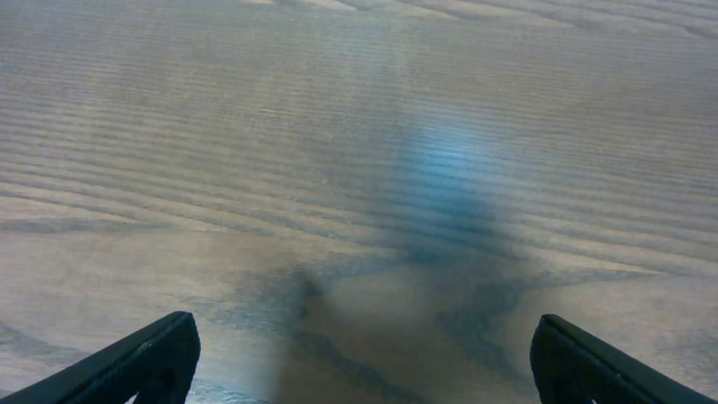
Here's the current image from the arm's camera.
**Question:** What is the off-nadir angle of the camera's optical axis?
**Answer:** approximately 26 deg

